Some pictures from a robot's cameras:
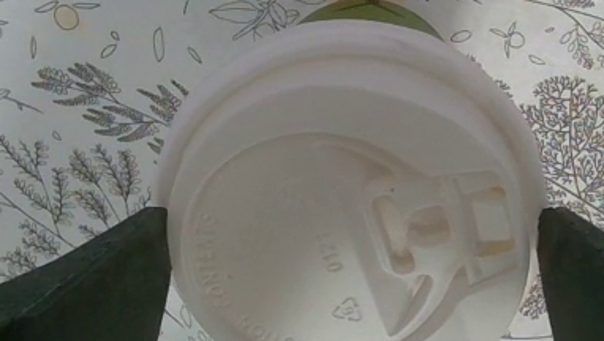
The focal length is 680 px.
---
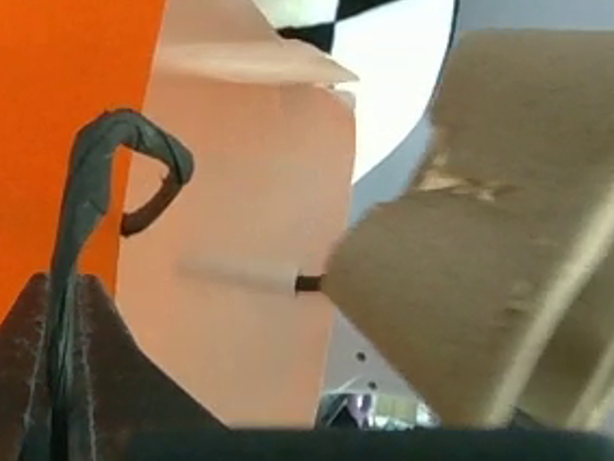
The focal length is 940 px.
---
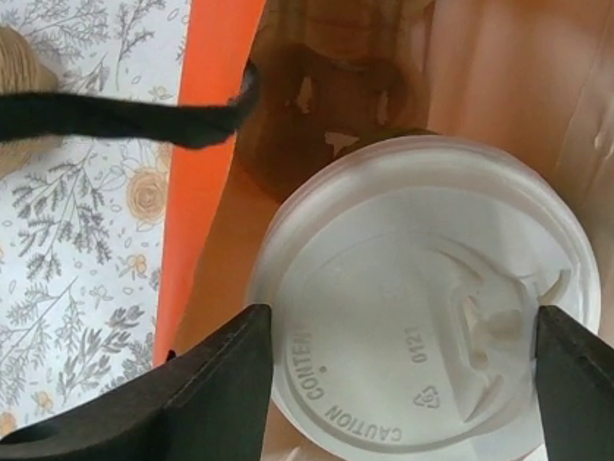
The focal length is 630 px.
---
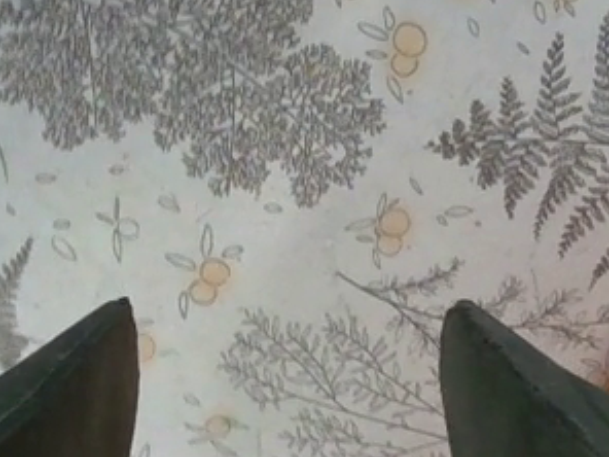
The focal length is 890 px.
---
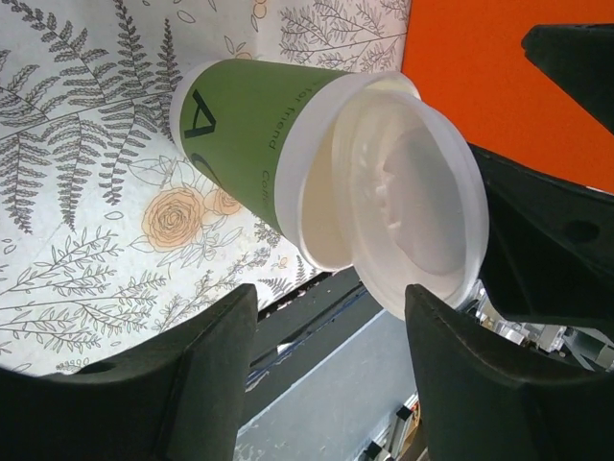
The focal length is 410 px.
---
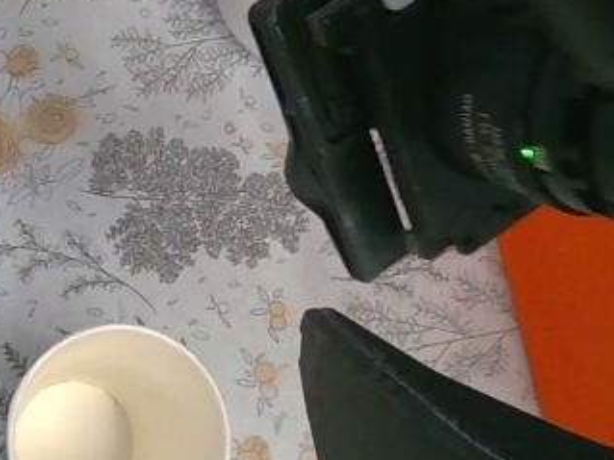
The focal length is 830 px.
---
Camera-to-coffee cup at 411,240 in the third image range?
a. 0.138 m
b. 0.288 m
a.

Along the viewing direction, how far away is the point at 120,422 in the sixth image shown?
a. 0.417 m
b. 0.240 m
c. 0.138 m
a.

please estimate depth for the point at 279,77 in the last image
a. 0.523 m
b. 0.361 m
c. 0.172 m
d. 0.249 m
d.

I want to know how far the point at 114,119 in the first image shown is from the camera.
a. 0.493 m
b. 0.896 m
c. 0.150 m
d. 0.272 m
d.

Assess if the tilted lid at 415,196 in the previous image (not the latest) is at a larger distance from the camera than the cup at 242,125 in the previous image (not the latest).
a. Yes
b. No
b.

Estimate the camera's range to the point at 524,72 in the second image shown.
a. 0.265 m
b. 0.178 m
b.

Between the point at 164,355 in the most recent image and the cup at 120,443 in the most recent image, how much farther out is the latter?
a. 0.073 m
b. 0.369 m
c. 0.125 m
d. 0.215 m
a.

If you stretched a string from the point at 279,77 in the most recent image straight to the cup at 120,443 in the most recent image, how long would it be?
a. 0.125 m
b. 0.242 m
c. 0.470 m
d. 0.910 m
b.

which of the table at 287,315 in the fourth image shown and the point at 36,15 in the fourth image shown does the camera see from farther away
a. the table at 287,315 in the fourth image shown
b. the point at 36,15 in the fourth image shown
a.

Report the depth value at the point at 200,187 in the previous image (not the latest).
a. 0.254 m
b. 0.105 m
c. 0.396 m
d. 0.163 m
a.

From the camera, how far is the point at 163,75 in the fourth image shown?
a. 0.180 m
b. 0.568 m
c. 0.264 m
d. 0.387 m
c.

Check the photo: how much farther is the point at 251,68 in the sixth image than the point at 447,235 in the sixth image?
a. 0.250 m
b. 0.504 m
a.

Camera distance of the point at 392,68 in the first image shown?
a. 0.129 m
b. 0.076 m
a.

